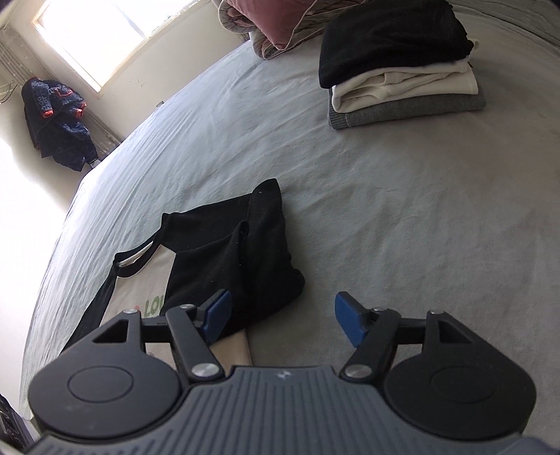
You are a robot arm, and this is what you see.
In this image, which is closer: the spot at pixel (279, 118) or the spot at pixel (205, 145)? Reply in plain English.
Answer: Closer: the spot at pixel (279, 118)
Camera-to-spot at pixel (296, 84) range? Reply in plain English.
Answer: Depth: 0.430 m.
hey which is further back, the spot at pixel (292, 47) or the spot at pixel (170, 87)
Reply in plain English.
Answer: The spot at pixel (170, 87) is the more distant one.
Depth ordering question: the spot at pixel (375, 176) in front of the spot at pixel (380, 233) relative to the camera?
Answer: No
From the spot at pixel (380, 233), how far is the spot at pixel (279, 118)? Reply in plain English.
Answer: Around 0.270 m, point to point.
